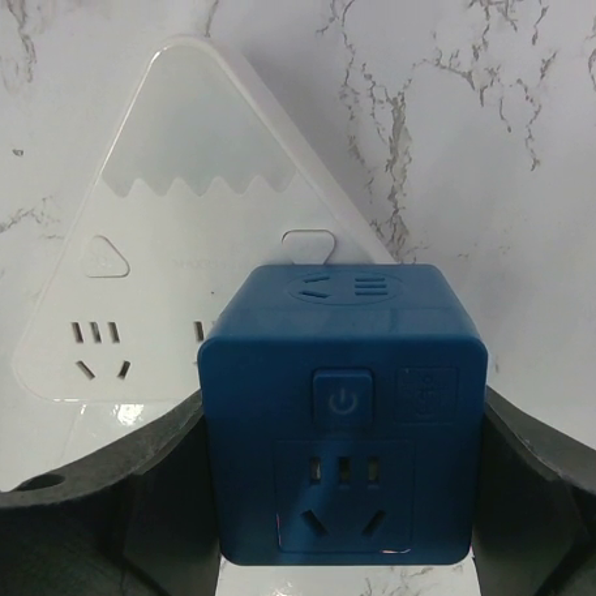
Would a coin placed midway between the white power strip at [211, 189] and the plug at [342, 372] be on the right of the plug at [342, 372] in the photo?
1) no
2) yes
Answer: 1)
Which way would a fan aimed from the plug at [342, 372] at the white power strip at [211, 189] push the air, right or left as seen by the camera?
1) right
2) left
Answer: 2)
